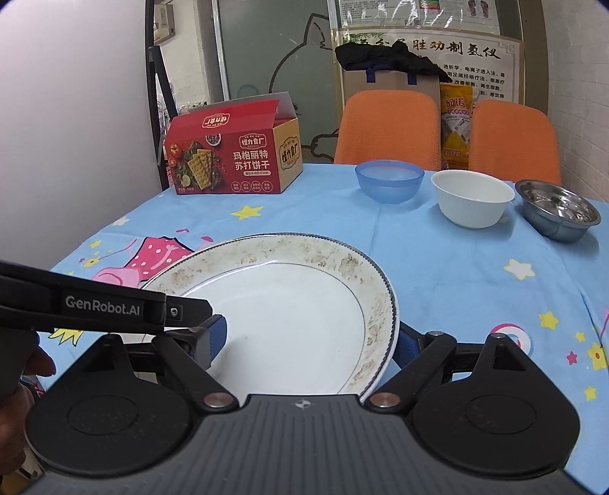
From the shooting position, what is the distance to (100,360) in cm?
6.6

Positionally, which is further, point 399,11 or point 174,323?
point 399,11

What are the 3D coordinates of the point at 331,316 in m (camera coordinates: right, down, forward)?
(0.015, 0.038, 0.154)

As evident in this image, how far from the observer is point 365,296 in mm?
148

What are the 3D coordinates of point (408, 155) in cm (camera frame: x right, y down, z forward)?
(33.0, -29.3, 82.8)

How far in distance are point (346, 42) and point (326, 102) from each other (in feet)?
1.15

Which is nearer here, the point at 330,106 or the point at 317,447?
the point at 317,447

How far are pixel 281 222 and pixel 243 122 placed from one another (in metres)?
0.18

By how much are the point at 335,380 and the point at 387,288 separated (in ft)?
0.17

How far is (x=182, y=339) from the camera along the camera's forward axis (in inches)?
3.66

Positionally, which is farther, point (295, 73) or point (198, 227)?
point (295, 73)

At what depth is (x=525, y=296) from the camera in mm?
200

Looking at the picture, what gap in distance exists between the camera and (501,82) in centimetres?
90.7

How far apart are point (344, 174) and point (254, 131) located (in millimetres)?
181

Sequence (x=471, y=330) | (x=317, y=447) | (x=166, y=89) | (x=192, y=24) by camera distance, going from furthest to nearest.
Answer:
(x=192, y=24) > (x=166, y=89) > (x=471, y=330) > (x=317, y=447)

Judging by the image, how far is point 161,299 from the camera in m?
0.10

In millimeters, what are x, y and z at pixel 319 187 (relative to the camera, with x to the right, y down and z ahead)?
(24, -99, 456)

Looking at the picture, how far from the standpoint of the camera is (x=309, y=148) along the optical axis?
5.033 ft

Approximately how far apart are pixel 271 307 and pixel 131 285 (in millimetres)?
200

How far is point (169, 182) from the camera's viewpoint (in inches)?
29.97

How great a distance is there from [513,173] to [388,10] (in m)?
0.94

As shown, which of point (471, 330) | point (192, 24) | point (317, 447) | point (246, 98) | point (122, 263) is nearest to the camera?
point (317, 447)

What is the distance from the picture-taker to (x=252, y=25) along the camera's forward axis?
4.002ft
